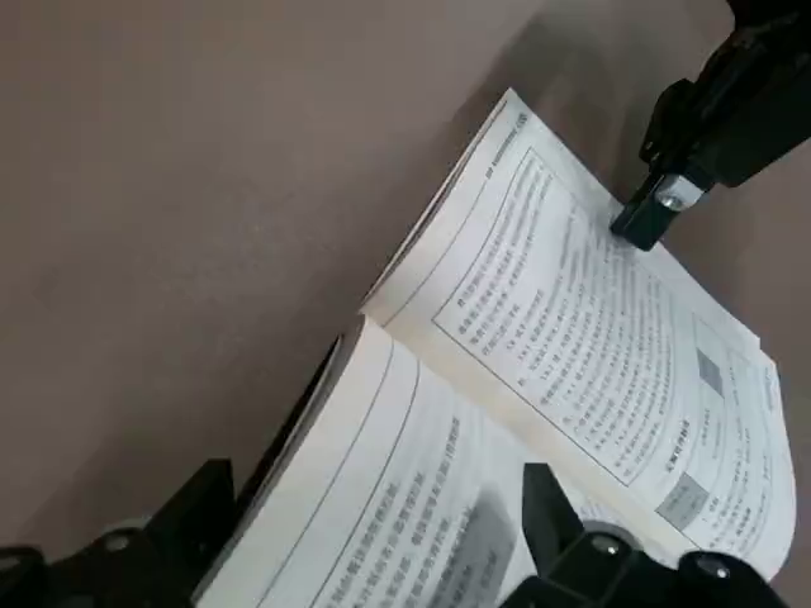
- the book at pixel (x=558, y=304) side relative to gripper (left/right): right
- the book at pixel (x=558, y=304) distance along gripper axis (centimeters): 7
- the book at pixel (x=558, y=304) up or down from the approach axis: up
